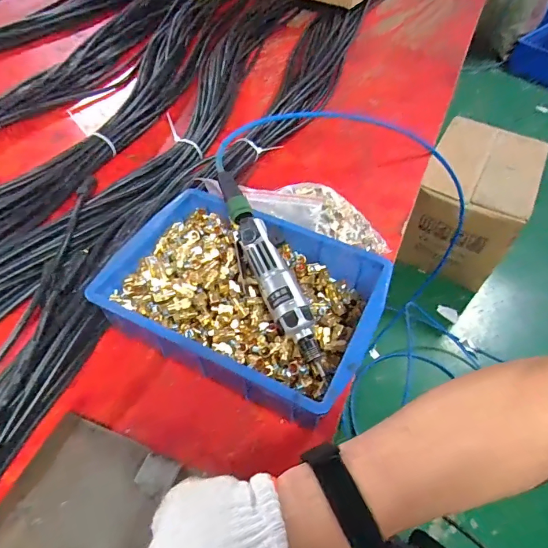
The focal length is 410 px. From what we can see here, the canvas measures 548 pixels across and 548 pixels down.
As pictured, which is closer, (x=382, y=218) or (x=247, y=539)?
(x=247, y=539)

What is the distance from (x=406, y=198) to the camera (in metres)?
0.68

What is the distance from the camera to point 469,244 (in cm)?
144.6

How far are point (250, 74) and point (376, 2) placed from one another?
0.55m

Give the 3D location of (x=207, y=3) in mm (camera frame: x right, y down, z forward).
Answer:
(-182, -744, 1129)

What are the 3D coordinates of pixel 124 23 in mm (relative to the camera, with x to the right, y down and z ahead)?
(-372, -623, 1022)

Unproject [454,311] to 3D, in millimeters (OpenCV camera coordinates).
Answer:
(672, 139, 1531)

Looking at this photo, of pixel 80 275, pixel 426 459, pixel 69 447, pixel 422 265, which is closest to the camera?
pixel 426 459

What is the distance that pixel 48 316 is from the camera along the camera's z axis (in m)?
0.47

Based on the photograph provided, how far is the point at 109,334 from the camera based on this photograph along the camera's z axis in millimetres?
508

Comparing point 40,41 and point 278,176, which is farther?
point 40,41

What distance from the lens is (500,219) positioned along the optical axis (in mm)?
1327

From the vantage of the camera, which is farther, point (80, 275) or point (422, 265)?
point (422, 265)

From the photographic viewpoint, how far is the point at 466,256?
4.880 feet

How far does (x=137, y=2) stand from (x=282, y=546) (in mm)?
1308

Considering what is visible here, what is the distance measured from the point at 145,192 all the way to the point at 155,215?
0.12m

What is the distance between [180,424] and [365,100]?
0.80 m

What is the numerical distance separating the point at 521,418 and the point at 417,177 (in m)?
0.50

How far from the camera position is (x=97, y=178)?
2.273ft

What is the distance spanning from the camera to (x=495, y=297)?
6.066ft

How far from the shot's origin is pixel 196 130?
72.0cm

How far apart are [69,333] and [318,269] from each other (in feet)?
0.99

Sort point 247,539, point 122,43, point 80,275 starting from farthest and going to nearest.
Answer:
point 122,43, point 80,275, point 247,539
